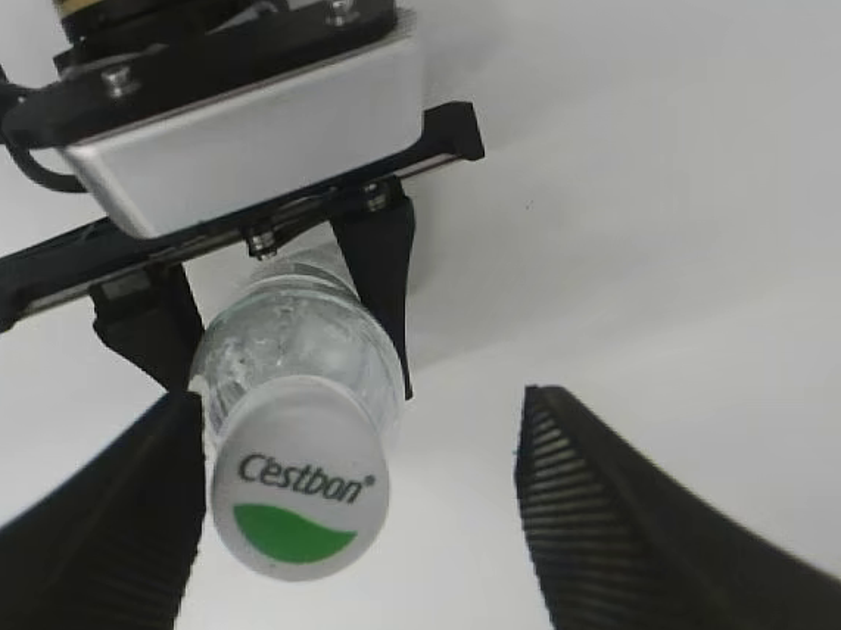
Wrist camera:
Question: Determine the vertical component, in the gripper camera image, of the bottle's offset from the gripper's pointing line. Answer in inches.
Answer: 0.3 inches down

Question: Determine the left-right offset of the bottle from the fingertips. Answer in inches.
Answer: 0.4 inches left

